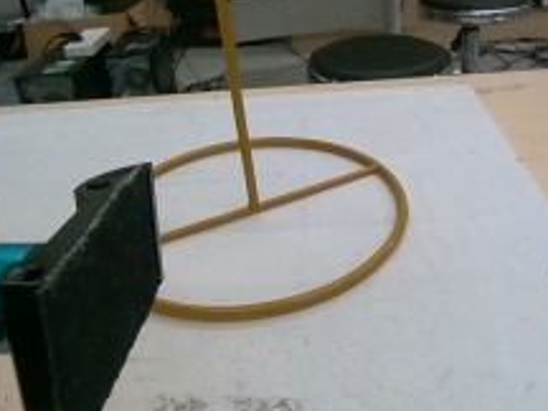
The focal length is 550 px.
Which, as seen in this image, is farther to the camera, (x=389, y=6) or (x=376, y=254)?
(x=389, y=6)

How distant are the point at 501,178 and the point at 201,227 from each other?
16.1 centimetres

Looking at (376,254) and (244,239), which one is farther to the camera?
(244,239)

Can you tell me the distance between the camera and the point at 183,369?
206mm

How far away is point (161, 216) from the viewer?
0.963 feet

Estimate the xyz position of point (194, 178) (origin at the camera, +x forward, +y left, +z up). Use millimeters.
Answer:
(325, 46, 16)

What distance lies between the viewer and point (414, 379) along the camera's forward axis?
0.190 meters

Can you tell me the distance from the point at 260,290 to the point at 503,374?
10.0 cm

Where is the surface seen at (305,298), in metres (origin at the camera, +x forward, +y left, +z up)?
(0.225, -0.013, -0.037)

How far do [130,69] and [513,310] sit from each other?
1685 mm

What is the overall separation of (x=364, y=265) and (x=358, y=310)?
24 millimetres

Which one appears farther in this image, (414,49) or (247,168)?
(414,49)

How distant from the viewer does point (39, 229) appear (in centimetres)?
30.0

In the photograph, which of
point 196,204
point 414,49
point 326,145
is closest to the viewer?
point 196,204

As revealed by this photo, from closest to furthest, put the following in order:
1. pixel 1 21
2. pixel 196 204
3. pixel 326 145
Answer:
1. pixel 196 204
2. pixel 326 145
3. pixel 1 21

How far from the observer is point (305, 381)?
0.195m

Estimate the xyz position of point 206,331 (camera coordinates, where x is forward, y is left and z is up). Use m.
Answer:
(0.221, 0.026, -0.049)

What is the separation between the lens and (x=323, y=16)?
6.421ft

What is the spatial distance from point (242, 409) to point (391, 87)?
29.8 centimetres

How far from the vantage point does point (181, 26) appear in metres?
2.794

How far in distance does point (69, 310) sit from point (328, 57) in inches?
47.39

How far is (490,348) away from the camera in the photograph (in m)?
0.197

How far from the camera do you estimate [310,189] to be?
0.298 metres
